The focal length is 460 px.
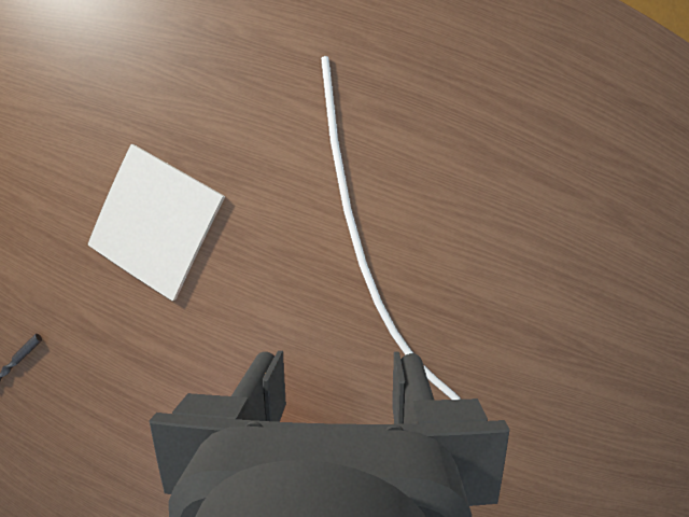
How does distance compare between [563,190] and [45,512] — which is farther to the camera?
[45,512]

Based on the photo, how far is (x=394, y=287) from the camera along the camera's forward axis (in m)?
0.31

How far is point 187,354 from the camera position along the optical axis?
323 mm

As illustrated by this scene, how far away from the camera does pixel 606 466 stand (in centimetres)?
30.9

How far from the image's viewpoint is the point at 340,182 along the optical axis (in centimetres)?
29.8

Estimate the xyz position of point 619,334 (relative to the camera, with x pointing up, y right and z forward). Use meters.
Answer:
(-0.056, 0.203, 0.298)

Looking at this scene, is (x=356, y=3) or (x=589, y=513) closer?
(x=356, y=3)

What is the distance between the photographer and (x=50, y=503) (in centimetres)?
35.3

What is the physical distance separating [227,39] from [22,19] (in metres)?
0.21

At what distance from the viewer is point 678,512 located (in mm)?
309

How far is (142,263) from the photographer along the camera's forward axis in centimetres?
31.2

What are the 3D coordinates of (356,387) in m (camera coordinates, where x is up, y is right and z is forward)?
(-0.090, 0.008, 0.316)

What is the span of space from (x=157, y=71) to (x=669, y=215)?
394 millimetres

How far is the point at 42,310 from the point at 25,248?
0.05m

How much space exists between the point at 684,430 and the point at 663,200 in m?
0.20

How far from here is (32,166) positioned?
0.32 m
